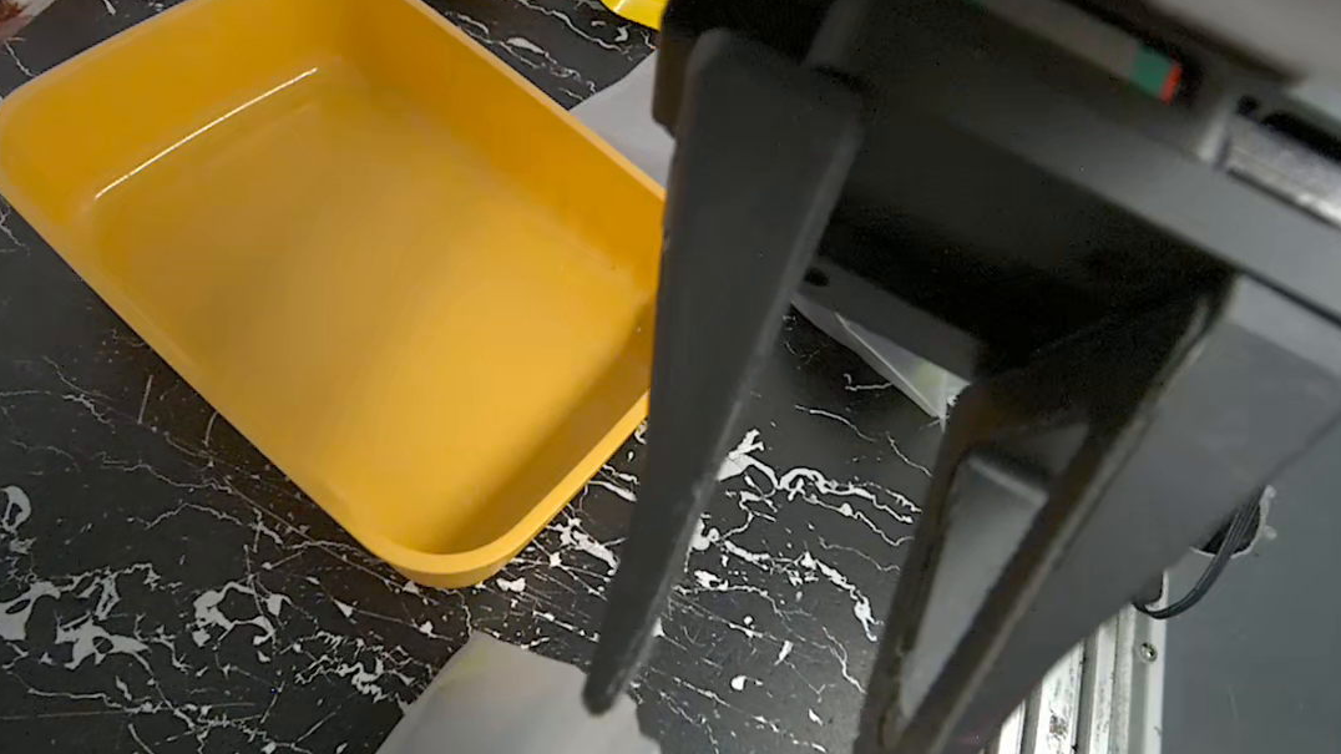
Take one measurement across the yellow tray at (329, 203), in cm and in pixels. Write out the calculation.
Actual span ≈ 34.2 cm
Edge pixels: (138, 25), (607, 455)
Span in the image = √((607 − 138)² + (455 − 25)²) = 636 px
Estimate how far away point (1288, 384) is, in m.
0.091
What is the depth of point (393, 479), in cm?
43.9
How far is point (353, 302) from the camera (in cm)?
48.1
